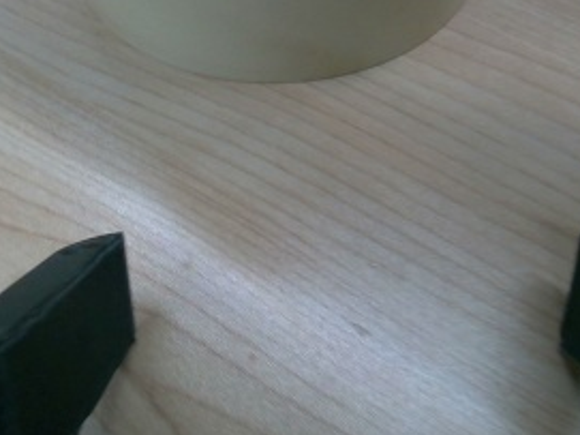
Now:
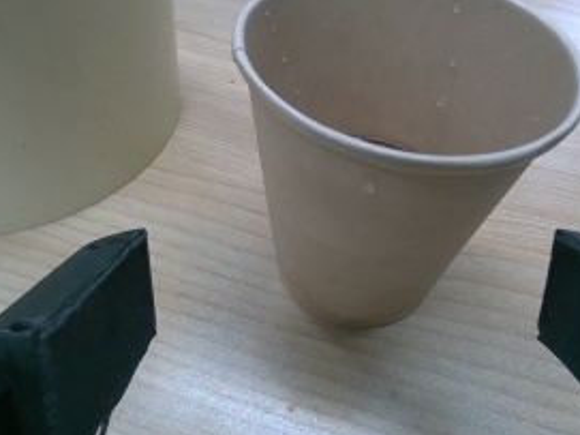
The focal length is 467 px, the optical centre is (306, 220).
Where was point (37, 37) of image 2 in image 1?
out of view
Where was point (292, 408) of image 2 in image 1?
out of view
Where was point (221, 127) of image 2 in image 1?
out of view
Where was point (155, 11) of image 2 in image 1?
out of view
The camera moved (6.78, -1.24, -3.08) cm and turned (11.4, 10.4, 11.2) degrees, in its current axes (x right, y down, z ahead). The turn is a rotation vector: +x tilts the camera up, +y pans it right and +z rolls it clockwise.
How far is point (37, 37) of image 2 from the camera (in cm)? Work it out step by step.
Same point in image 1: out of view, so can't triangulate
Depth ≈ 12.3 cm
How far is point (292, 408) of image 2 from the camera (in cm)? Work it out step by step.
Same point in image 1: out of view, so can't triangulate
Depth ≈ 13.2 cm
